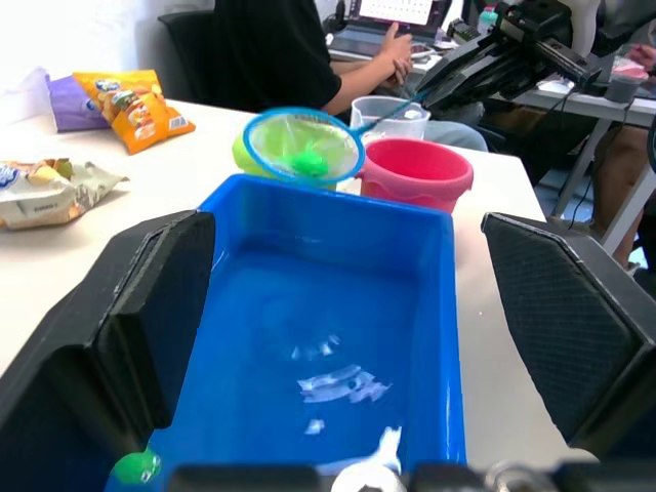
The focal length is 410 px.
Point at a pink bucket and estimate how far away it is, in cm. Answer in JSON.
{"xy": [393, 178], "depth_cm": 35.1}
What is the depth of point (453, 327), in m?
0.233
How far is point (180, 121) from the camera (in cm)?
64.4
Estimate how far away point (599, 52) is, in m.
0.292
